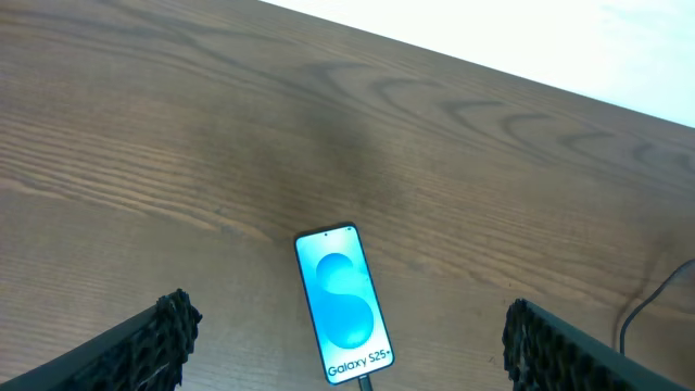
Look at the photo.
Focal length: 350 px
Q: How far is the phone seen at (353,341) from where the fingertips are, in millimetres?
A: 299 millimetres away.
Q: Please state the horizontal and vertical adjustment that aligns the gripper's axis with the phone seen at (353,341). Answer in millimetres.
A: It's 4 millimetres right and 228 millimetres down in the gripper's frame.
